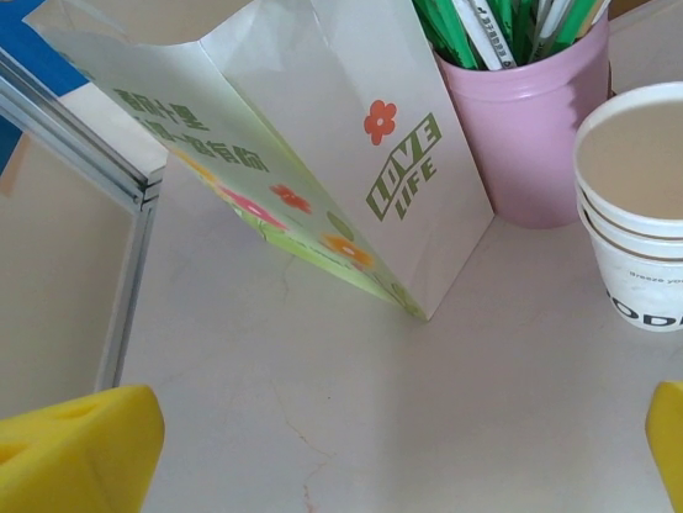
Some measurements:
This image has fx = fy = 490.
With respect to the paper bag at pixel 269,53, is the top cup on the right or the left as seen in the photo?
Right
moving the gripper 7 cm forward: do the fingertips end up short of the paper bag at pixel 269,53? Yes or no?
Yes
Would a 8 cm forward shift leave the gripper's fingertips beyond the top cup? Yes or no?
No
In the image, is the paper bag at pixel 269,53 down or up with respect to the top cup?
Up
